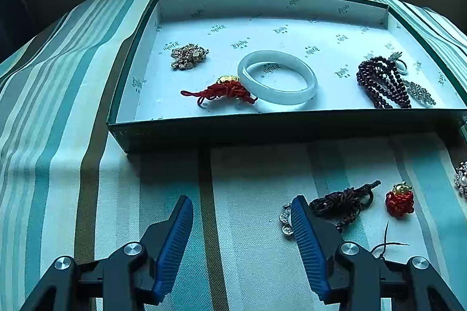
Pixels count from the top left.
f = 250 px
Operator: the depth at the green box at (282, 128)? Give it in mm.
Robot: Roughly 158 mm.
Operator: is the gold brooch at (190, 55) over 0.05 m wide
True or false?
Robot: False
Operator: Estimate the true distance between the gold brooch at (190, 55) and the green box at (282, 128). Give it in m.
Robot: Approximately 0.119 m.
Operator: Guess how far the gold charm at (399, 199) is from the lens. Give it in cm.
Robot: The depth is 14.0 cm.
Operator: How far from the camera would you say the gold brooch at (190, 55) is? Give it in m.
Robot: It's about 0.217 m away.
